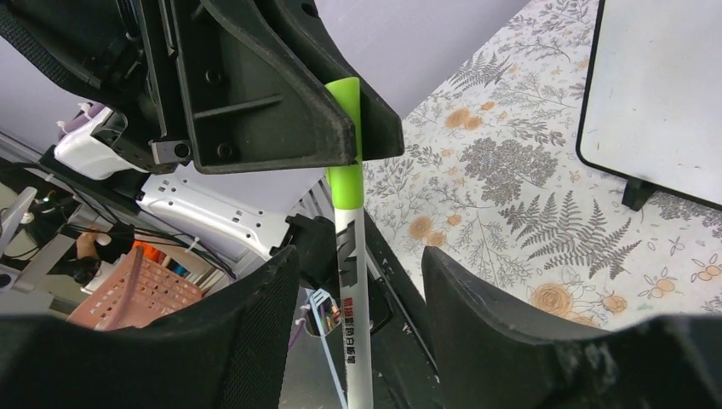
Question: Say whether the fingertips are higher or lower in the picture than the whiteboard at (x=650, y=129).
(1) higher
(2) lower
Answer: (2) lower

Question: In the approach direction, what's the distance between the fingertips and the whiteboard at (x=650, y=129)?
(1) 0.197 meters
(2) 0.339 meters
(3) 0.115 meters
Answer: (1) 0.197 meters

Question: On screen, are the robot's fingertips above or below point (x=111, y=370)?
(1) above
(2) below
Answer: (1) above

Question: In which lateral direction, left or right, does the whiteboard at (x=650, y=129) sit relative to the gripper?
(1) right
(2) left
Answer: (1) right

